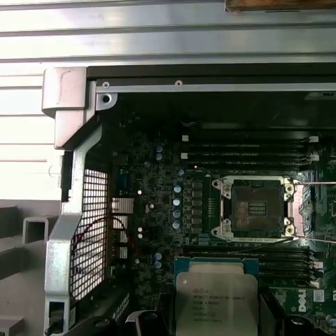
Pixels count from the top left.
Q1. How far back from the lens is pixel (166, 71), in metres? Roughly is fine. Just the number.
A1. 0.18

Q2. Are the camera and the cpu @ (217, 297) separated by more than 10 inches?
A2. nope

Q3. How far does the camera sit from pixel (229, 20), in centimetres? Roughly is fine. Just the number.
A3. 36

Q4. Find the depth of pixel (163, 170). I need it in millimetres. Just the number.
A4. 325

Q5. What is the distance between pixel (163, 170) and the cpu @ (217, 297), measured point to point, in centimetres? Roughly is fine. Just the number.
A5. 20

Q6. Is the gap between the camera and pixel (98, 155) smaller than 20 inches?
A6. yep

